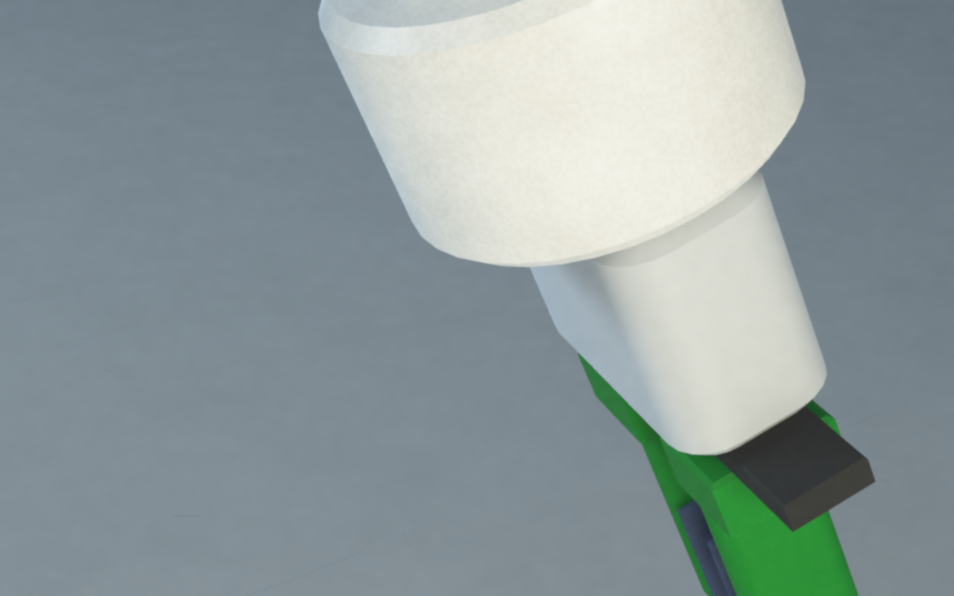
distance from camera to pixel 555,206? Measure in cm. Number only. 26.2
Which is closer to where the photo was taken from, pixel 937,430 or pixel 633,214? pixel 633,214
Could you work out the distance between pixel 522,132 and pixel 937,430? Measure in cm. Number only. 82.4
